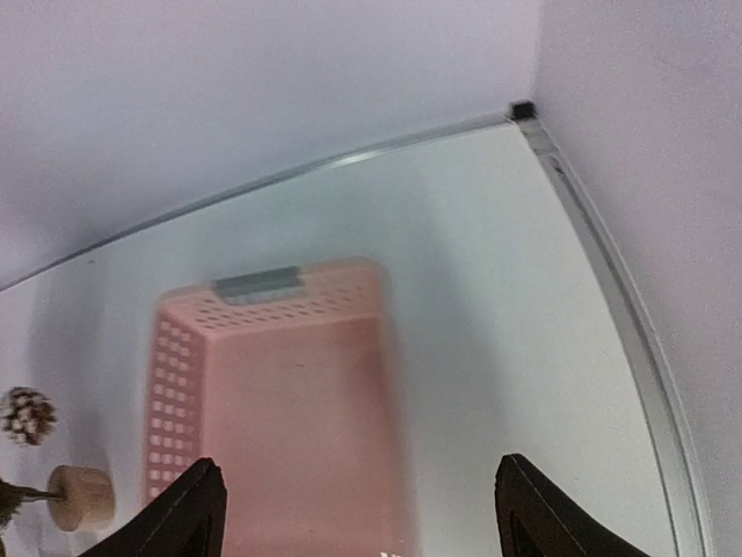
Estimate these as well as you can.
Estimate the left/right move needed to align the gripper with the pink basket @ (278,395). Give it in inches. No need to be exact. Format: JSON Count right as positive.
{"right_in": -3}
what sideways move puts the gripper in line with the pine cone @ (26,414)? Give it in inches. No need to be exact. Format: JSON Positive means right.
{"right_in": -8}
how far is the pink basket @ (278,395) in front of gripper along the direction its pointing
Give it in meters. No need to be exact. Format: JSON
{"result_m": 0.21}
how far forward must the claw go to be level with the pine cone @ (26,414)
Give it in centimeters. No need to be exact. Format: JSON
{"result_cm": 7}
